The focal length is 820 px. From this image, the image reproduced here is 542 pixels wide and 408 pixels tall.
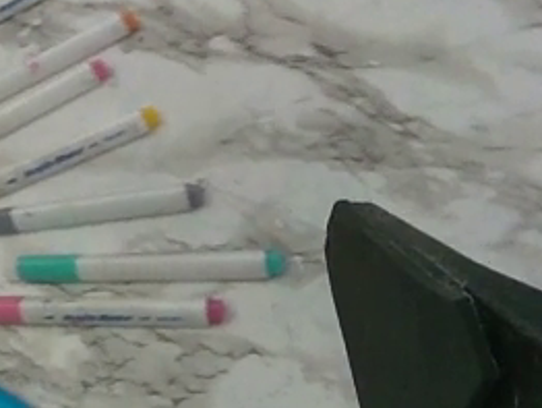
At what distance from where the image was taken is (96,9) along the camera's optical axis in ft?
1.421

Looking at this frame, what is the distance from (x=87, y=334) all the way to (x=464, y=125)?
0.198m

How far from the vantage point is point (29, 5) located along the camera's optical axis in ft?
1.430

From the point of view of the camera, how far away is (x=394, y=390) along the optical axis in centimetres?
12.2

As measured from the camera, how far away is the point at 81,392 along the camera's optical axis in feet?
1.189

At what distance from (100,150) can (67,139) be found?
21 mm

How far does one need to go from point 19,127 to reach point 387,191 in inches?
7.35

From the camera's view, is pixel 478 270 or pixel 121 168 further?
pixel 121 168

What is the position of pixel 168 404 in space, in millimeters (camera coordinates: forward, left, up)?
(359, 45, -86)

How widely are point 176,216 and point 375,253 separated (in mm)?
267

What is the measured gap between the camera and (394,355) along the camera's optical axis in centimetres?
12.2

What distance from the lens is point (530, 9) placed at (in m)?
0.412

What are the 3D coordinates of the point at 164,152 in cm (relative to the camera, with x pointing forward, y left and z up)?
(40.0, 5.3, 2.6)

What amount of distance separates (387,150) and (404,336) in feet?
0.918

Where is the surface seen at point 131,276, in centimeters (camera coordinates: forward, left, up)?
(37.4, 6.4, -3.3)

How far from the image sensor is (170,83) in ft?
1.354

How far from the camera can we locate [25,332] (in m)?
0.373

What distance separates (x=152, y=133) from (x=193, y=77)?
0.037m

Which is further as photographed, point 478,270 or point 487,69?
point 487,69

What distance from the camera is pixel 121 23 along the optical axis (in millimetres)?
418
